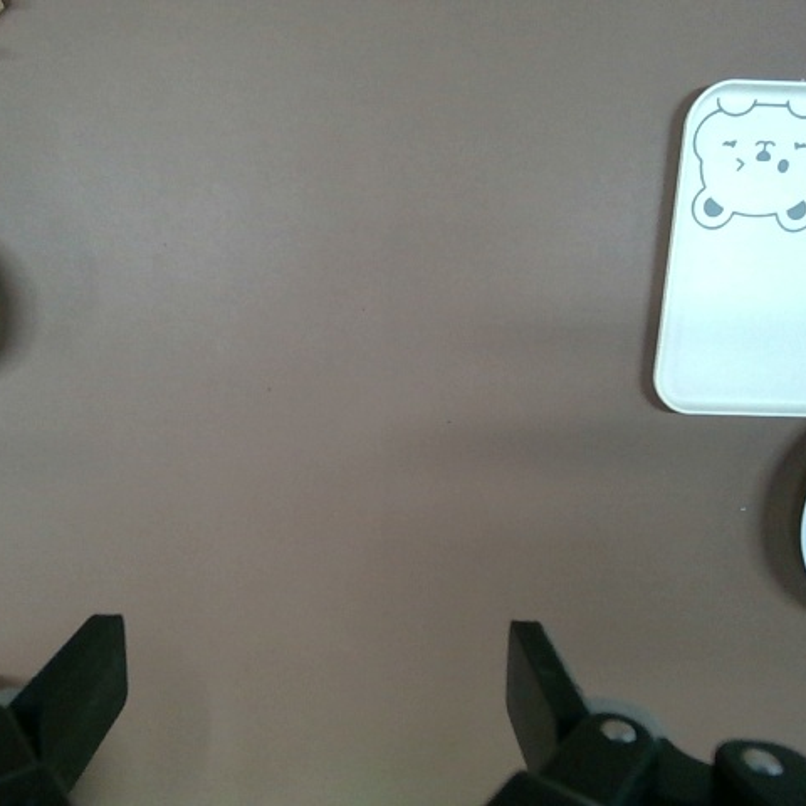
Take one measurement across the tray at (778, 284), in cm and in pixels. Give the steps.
Real size ≈ 26.9 cm
Edge pixels: (772, 415), (779, 83)
Size in pixels = √((779 − 772)² + (415 − 83)²) = 332 px
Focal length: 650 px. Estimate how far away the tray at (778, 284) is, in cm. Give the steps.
Depth = focal length × real size / size in pixels = 650 × 26.9 / 332 = 52.7 cm
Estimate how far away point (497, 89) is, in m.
0.508
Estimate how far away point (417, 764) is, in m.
0.626
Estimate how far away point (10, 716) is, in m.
0.109
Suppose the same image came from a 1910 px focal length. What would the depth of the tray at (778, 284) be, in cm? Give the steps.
Depth = focal length × real size / size in pixels = 1910 × 26.9 / 332 = 154.8 cm
